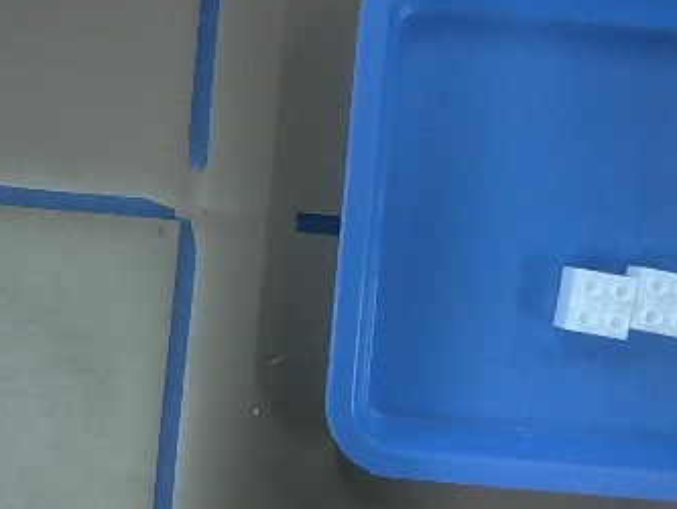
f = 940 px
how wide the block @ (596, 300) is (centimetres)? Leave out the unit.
3.6
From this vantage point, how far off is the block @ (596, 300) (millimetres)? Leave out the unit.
480
